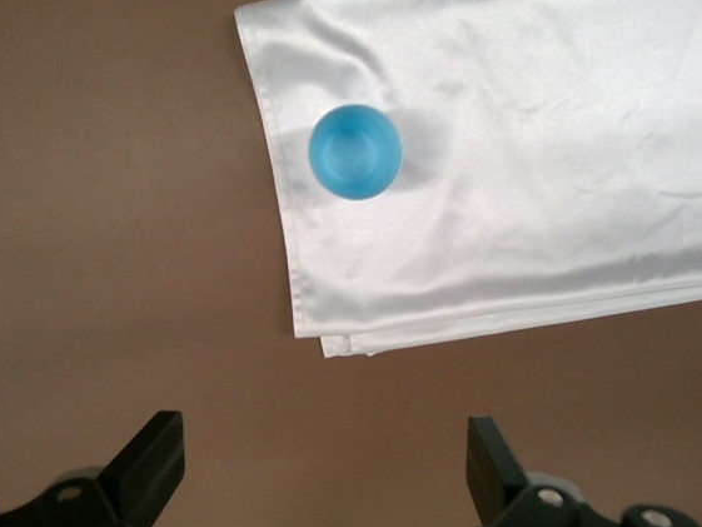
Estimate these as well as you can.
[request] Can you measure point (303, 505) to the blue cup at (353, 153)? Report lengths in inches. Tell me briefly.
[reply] Going straight from point (303, 505) to the blue cup at (353, 153) covers 16 in.
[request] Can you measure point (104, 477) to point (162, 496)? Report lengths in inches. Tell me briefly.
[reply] Going straight from point (104, 477) to point (162, 496) covers 1 in.
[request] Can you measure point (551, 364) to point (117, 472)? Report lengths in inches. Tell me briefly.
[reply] Going straight from point (551, 364) to point (117, 472) covers 19 in.
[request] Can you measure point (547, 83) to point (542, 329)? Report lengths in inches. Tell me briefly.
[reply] Going straight from point (547, 83) to point (542, 329) covers 10 in.
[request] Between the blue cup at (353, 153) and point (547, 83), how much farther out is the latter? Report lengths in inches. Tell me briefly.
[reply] How much farther point (547, 83) is than the blue cup at (353, 153) from the camera: 3 in.
